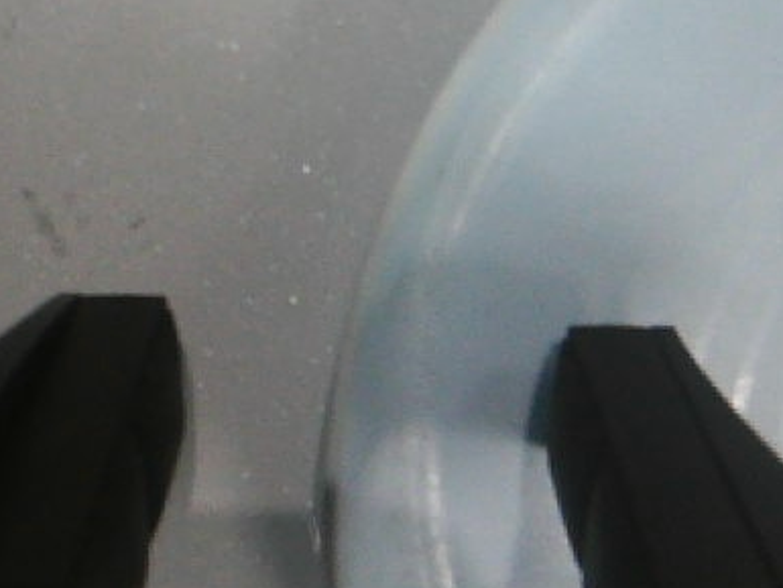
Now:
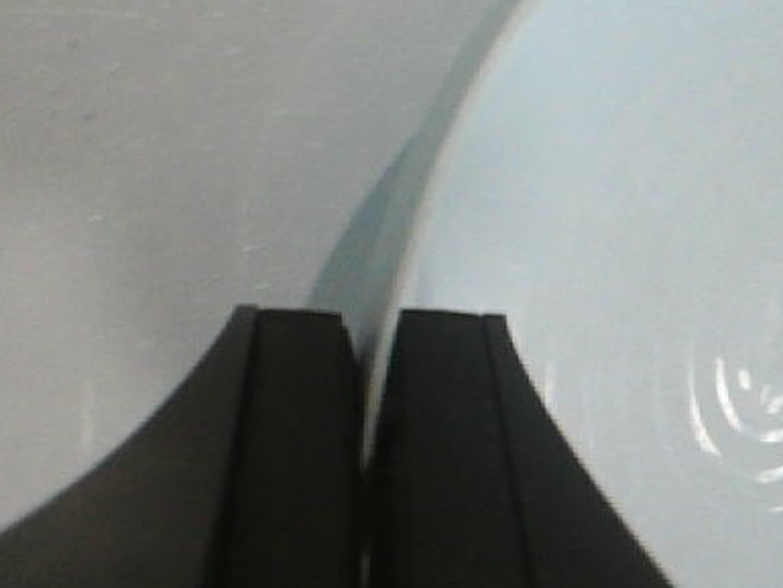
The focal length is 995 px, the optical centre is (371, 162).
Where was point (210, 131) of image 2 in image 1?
out of view
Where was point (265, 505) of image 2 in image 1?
on the gripper
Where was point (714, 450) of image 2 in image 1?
out of view
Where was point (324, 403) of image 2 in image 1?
on the gripper
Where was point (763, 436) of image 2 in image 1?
out of view
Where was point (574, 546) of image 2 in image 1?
on the gripper
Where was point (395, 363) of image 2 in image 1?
on the gripper
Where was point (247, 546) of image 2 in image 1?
on the gripper
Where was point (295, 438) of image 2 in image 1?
on the gripper
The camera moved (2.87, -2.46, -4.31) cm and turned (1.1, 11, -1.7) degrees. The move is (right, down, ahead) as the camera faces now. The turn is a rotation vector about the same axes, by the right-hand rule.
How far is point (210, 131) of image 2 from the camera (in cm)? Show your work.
Same point in image 1: out of view, so can't triangulate
Depth ≈ 17.3 cm
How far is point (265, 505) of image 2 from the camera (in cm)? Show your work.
Same point in image 1: it moves with the camera, so can't triangulate
Depth ≈ 8.1 cm
